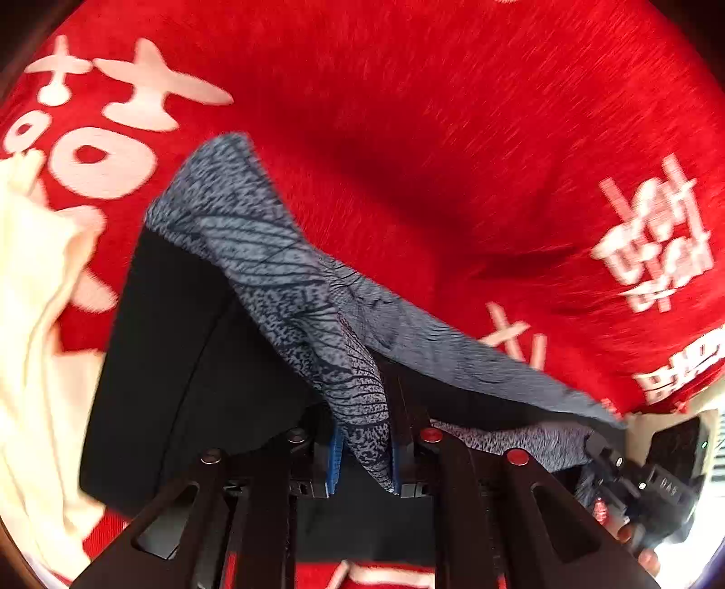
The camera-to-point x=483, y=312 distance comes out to 24 centimetres.
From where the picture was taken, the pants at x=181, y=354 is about 12 centimetres away.
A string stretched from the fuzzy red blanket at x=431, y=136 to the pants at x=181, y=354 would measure 19 centimetres.
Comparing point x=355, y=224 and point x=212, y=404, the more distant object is point x=355, y=224.
